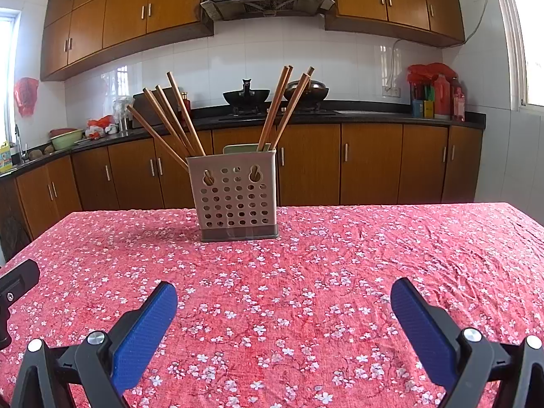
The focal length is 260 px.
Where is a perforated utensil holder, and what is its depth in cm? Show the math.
Pixel: (233, 186)
Edges: (194, 199), (275, 193)
Apparent size = sqrt((275 - 194)^2 + (199 - 193)^2) = 81 px
Physical size: about 12.7 cm
Distance = focal length * physical size / apparent size = 260 * 12.7 / 81 = 40.8 cm
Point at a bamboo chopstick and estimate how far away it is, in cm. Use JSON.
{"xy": [286, 73], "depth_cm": 28.4}
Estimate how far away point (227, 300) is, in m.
0.28
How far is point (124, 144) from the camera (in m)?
1.39
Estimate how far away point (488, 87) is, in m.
1.30
